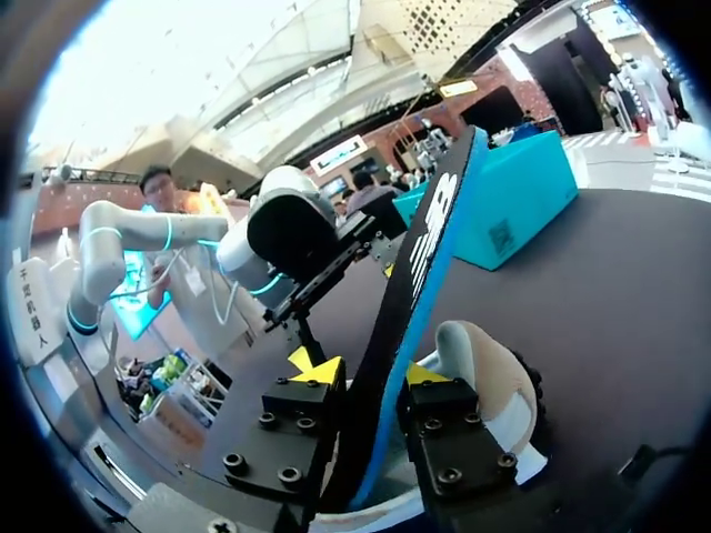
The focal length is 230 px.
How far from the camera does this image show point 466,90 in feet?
14.146

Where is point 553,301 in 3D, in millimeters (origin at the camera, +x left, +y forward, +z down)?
(-202, 199, 31)

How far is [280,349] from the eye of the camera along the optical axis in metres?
0.548

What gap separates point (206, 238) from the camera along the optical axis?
0.558 metres

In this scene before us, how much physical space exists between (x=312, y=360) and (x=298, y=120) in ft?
24.506

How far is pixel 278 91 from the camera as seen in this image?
4.276m

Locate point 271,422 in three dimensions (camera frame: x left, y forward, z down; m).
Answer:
(0.033, 0.062, 0.050)

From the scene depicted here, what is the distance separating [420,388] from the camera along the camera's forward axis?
8.0 cm

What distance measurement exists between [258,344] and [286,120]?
6.946 metres

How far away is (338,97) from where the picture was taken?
5.433 meters

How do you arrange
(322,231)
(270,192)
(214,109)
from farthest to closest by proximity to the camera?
(214,109), (322,231), (270,192)

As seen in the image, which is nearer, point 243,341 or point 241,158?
point 243,341

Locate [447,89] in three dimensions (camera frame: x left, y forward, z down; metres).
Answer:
(-1.938, 4.358, -4.686)

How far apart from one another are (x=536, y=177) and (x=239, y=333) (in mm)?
1107

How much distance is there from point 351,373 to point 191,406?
6.576ft

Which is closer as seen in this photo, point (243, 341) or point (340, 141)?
point (243, 341)

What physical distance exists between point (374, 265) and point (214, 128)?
631.8 centimetres

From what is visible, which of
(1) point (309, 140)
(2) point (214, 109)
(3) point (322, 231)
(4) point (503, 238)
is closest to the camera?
(3) point (322, 231)

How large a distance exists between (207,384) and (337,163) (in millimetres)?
6803

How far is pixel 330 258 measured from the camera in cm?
22.0

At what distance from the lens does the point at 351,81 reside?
4901mm

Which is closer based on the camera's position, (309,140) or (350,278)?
(350,278)

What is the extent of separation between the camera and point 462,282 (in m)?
0.353
